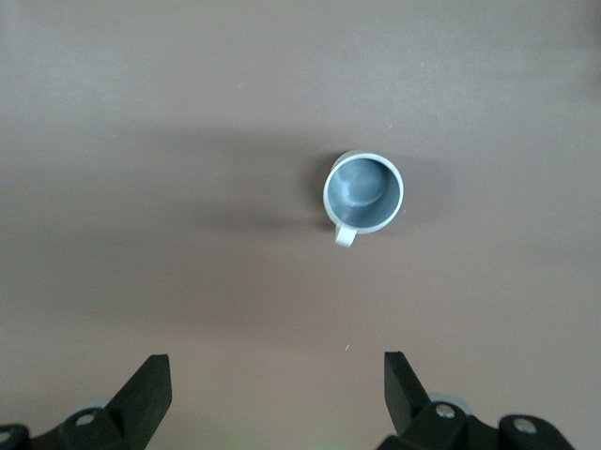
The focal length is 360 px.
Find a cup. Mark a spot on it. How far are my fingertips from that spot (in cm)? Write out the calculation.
Where the fingertips would meet: at (278, 358), depth ≈ 16.4 cm
Cup: at (363, 187), depth ≈ 47.3 cm
Ahead = object depth − fingertip depth = 47.3 − 16.4 = 30.9 cm
Right of the fingertips ≈ 9.0 cm
Down from the fingertips ≈ -11.0 cm
Distance = √(ahead² + right² + down²) = √(30.9² + 9.0² + (-11.0)²) = 34.0 cm
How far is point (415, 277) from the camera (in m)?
0.505
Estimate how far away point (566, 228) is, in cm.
46.3
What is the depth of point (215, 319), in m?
0.561
